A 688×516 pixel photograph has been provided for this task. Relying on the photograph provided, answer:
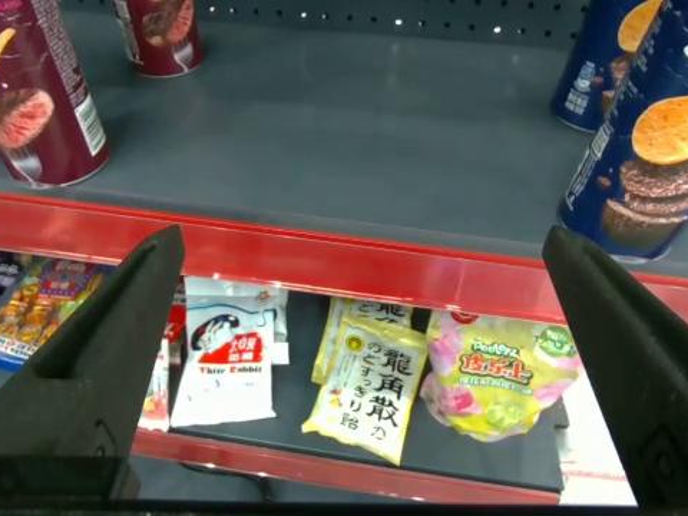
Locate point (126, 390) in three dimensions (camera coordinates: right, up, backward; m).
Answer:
(-0.043, -0.026, -0.092)

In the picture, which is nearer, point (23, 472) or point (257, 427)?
point (23, 472)

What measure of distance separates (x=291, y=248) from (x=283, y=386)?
17.31 inches

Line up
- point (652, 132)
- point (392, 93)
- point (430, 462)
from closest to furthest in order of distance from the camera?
point (652, 132)
point (392, 93)
point (430, 462)

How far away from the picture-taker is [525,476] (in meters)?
0.637

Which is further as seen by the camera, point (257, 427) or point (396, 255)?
point (257, 427)

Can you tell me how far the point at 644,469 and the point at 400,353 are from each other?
2.058 ft

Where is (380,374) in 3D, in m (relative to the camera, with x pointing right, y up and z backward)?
(0.053, -0.168, -0.684)

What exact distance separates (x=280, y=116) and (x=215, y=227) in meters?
0.136

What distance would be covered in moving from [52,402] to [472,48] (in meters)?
0.509

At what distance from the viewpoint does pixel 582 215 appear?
285 mm

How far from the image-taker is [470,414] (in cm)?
62.6

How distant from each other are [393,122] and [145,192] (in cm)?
19.7

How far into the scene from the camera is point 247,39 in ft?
1.577

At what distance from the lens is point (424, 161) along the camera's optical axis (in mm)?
344

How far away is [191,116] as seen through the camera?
373 millimetres

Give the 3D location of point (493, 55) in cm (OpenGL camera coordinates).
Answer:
(14.9, 20.2, -47.5)

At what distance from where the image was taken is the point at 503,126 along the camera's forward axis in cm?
38.3

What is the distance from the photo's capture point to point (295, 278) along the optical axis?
11.65 inches

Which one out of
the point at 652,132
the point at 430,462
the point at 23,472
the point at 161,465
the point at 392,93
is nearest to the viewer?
the point at 23,472

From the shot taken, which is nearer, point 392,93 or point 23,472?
point 23,472

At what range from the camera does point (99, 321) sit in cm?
8.9

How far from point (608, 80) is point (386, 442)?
19.09 inches
